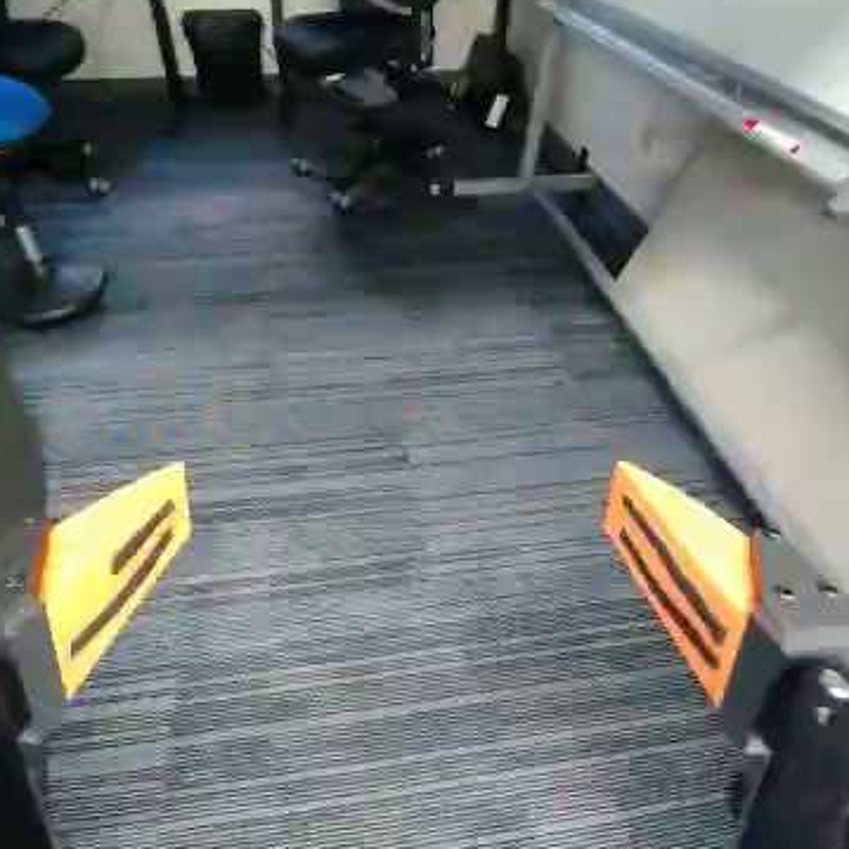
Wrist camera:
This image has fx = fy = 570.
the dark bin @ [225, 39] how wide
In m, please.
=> Roughly 0.300 metres.
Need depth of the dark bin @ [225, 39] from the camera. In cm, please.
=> That's 265.1 centimetres.
